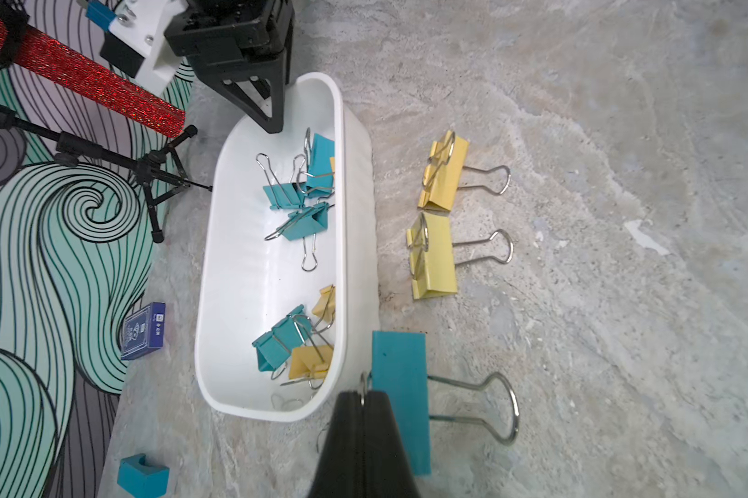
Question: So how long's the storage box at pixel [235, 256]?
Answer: It's about 240 millimeters long.

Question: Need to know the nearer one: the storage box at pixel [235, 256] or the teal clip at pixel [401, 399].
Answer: The nearer one is the teal clip.

